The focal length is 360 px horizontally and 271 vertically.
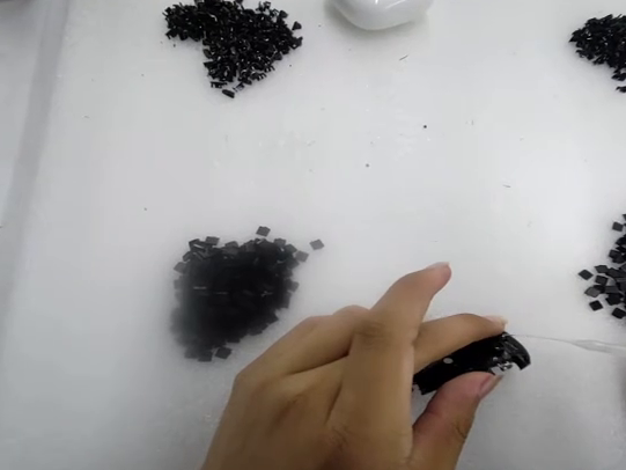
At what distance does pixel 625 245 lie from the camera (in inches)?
6.46

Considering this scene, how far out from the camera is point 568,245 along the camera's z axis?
0.170 metres

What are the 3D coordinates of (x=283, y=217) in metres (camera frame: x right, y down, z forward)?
(-0.014, -0.011, 0.188)

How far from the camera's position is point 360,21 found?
0.214 meters

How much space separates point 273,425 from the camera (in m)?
0.110

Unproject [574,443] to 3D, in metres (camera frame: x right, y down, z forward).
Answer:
(0.120, 0.128, 0.141)

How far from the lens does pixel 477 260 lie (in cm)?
17.2

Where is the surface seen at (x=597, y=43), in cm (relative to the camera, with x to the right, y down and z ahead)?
(17.4, -15.5, 20.4)

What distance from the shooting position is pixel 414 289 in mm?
118

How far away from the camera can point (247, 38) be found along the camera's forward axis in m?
0.215

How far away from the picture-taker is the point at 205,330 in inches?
6.58

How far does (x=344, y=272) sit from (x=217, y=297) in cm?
6.0

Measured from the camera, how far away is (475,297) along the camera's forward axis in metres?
0.165
